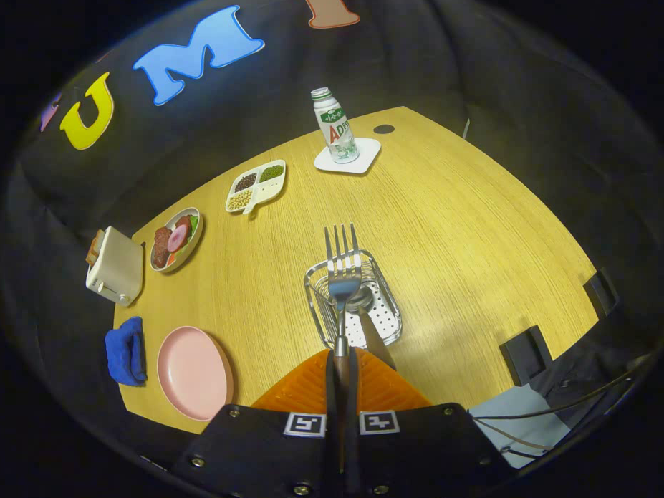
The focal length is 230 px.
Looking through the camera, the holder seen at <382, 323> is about 270mm away.
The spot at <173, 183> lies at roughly 624mm from the camera.
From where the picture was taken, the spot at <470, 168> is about 366mm away.
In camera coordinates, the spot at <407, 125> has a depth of 500mm.
